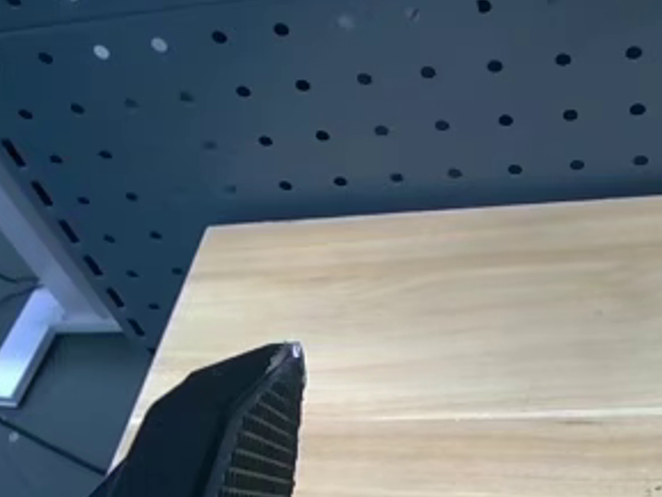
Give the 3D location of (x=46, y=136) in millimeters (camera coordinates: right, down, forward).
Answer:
(-120, -48, 410)

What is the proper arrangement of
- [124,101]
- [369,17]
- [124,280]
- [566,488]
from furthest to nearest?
[124,280] → [124,101] → [369,17] → [566,488]

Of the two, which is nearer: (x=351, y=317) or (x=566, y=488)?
(x=566, y=488)

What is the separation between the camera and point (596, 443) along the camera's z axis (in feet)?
0.90

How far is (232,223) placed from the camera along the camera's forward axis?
42.1 cm

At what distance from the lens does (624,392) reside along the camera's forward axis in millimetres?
285

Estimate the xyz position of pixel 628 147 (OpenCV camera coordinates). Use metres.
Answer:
(0.114, -0.039, 0.338)

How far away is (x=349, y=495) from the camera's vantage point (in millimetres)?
291

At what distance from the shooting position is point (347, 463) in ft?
0.98

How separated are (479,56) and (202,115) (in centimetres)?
11.8

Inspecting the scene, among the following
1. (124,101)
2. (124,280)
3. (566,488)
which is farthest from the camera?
(124,280)

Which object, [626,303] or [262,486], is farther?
[626,303]

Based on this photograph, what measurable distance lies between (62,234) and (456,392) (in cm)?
24.2

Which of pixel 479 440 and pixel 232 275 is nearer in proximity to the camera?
pixel 479 440

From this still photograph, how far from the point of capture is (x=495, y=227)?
0.36 meters

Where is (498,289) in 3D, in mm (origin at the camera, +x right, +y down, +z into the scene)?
(62, 15, 332)

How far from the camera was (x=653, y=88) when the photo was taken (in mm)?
315

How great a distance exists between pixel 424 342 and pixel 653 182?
0.11 m

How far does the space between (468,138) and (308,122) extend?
0.06m

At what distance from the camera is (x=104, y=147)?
0.41 m

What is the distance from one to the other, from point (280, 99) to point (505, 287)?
0.373 feet

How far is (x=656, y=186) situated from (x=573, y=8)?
88 millimetres

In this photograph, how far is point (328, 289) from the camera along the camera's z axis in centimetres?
35.8
